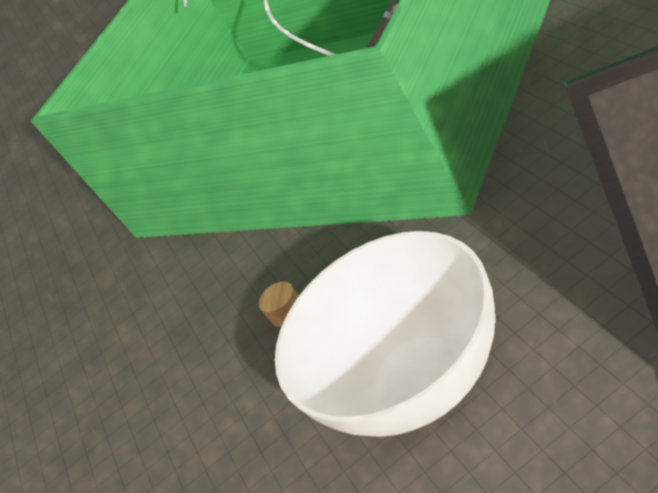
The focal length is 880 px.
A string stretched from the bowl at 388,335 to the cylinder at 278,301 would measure 11.1cm.
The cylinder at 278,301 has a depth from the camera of 72.4cm.
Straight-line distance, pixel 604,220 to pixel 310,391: 24.7cm.
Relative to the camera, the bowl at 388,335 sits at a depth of 65.7cm.
